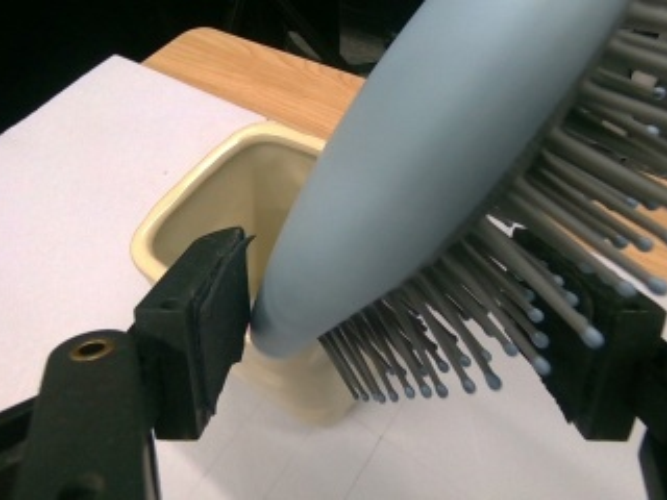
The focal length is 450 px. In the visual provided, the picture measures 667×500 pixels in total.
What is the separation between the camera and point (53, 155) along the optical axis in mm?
363

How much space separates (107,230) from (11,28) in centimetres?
84.3

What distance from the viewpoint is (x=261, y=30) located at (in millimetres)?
1310

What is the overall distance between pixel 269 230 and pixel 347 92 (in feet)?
0.730

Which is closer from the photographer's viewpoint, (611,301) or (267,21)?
(611,301)

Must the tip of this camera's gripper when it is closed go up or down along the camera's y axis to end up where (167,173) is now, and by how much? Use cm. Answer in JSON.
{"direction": "up", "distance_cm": 6.2}

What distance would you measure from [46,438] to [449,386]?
200mm

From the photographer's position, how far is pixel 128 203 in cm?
32.3

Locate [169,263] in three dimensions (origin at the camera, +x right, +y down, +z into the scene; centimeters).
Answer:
(-6.0, 0.5, 16.8)

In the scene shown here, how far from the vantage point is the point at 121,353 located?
0.217ft

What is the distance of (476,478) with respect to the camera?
20.0cm

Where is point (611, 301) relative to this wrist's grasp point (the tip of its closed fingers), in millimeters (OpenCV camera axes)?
(33, 2, -41)

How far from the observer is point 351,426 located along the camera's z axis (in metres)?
0.219

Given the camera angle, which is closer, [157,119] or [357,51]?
[157,119]

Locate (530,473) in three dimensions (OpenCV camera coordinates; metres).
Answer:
(0.087, 0.099, 0.198)

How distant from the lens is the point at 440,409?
218 millimetres

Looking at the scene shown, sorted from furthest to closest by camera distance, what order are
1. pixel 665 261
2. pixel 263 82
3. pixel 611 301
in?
pixel 263 82
pixel 665 261
pixel 611 301

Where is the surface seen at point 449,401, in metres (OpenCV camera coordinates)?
(0.057, 0.074, 0.220)

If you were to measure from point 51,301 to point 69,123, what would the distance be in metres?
0.177

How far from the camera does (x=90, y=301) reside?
0.916ft

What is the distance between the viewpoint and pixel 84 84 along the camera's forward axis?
1.360ft

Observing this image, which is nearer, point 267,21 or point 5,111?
point 5,111

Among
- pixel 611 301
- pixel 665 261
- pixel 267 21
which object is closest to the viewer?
pixel 611 301

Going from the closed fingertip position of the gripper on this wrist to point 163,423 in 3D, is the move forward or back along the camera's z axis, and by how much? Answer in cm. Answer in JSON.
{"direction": "back", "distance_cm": 3.6}

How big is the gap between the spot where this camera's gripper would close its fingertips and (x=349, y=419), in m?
0.133
